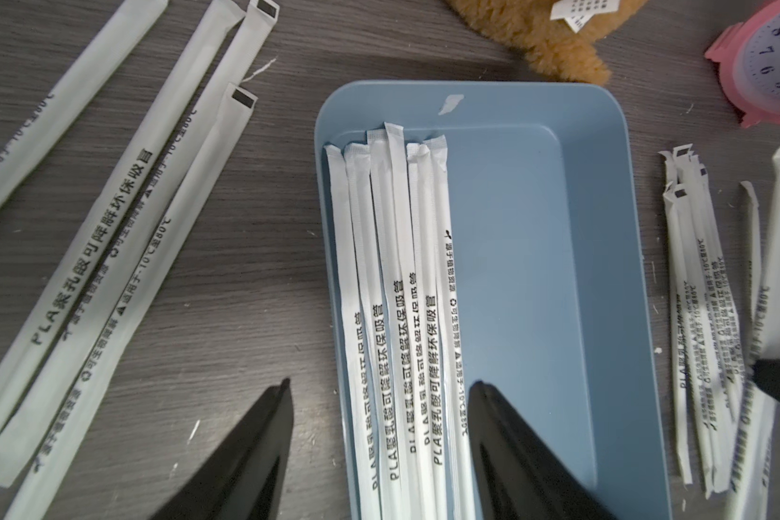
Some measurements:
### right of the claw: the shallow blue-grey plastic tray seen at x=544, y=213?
yes

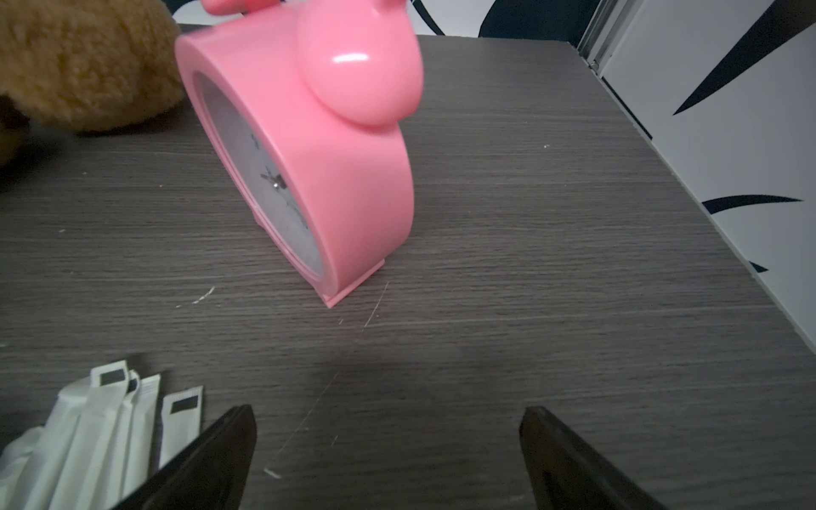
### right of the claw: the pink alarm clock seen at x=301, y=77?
no

